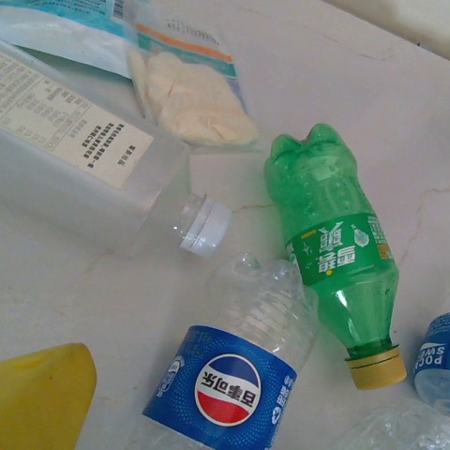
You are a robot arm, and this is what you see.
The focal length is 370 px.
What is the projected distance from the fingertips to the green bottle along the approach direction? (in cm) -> 10.7 centimetres forward.
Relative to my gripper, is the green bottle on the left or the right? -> Right, that's it.
